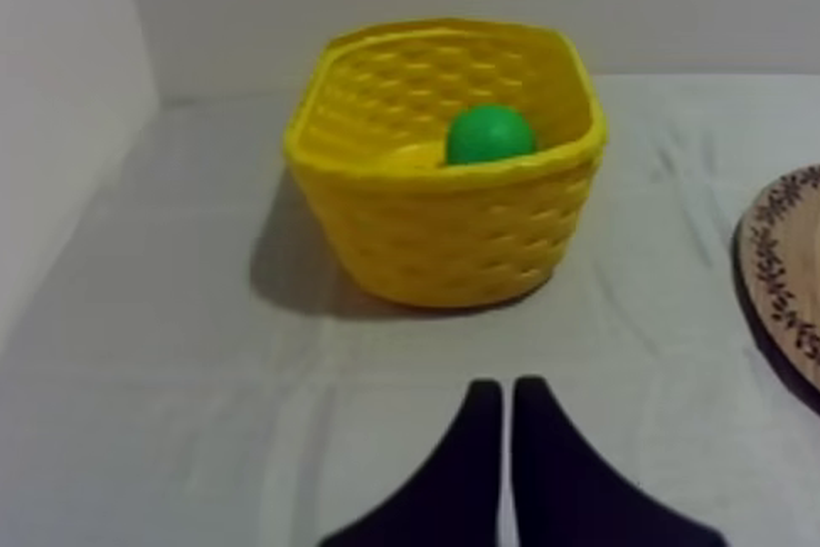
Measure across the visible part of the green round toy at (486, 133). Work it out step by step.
Real size ≈ 6.5 cm
Opposite edges: (446, 137), (531, 129)
Size in pixels = sqrt((531 - 446)^2 + (137 - 129)^2) = 85 px
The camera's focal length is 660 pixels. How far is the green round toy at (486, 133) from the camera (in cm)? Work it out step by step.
Depth = focal length * real size / size in pixels = 660 * 6.5 / 85 = 50.5 cm
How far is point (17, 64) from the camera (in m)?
0.414
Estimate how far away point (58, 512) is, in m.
0.284
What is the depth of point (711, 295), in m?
0.414
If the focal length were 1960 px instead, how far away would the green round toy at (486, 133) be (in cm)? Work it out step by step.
Depth = focal length * real size / size in pixels = 1960 * 6.5 / 85 = 149.9 cm
